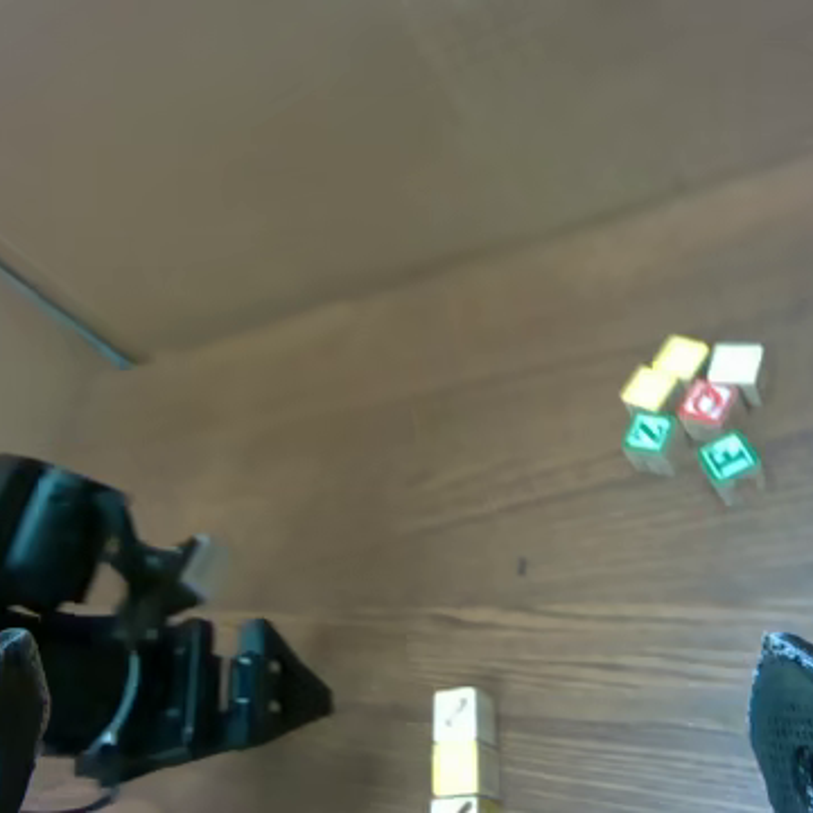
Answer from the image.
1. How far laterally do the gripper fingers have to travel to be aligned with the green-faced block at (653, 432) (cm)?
17.0 cm to the right
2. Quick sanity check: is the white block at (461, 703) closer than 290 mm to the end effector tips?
No
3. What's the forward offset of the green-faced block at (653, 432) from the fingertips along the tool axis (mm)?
362 mm
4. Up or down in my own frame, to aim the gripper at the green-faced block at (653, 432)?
Down
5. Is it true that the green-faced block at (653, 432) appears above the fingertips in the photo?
Yes
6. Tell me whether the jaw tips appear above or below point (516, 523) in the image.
Below
